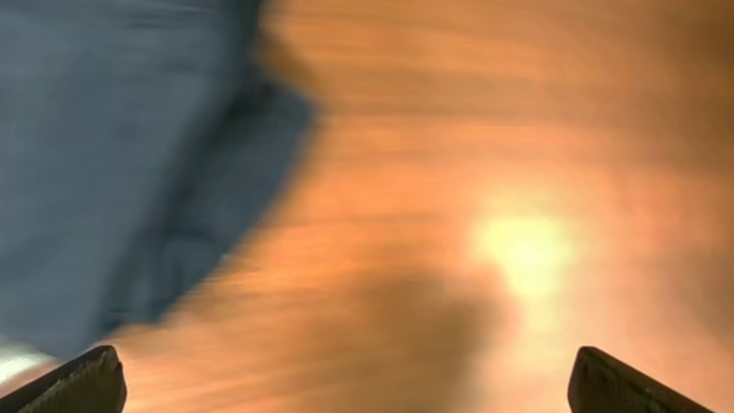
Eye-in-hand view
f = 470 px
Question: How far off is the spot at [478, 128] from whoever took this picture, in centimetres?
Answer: ~47.8 centimetres

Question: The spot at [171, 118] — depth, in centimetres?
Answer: ~35.1 centimetres

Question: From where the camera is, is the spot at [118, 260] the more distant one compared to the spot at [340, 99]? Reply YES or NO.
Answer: NO

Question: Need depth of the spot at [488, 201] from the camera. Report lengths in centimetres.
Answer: ~46.7 centimetres

